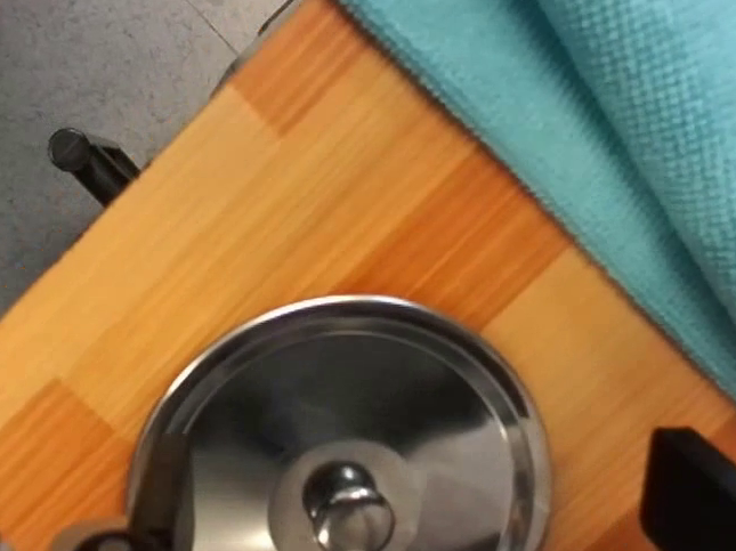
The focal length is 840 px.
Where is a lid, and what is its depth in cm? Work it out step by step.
Location: (429, 405)
Edge pixels: (178, 376), (541, 550)
Apparent size = √((541 - 178)² + (550 - 376)²) = 403 px
Real size ≈ 9.4 cm
Depth = focal length · real size / apparent size = 840 · 9.4 / 403 = 19.6 cm
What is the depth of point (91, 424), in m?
0.186
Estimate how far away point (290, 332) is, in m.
0.182
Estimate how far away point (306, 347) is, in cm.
18.2
